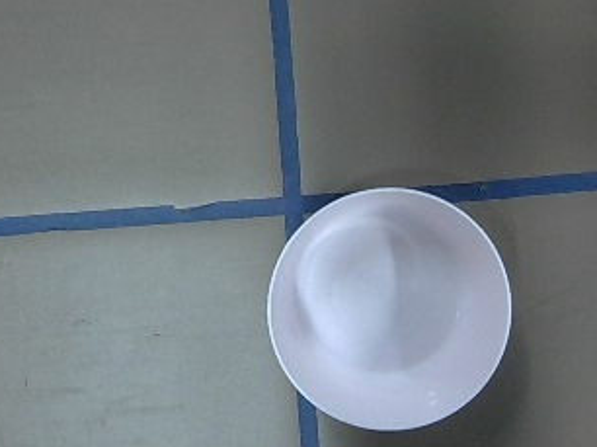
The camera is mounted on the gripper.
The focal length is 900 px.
Give the depth of point (272, 303) relative to the camera. (in inches)
=> 18.2
Give the depth of point (586, 32) relative to the camera. (in inches)
=> 18.6
Where along the depth axis is point (363, 180), counting from the camera (inches)?
=> 19.0
Camera-to-point (32, 51) range (inches)?
=> 18.8
